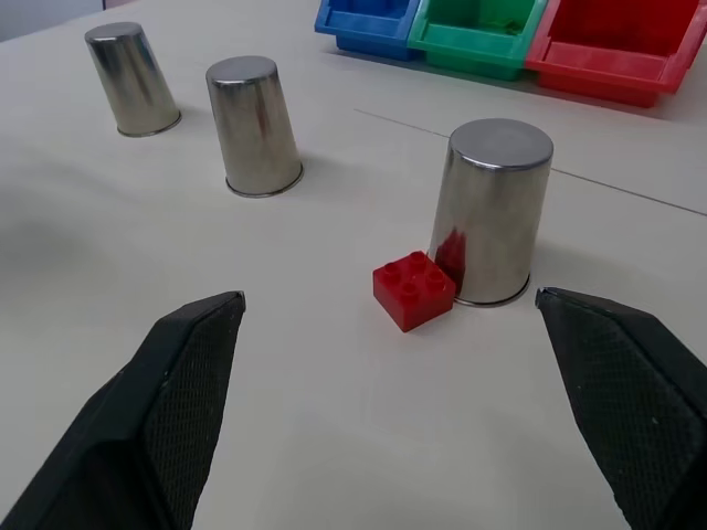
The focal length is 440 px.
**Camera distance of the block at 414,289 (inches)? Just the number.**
8.4

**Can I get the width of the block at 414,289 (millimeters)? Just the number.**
36

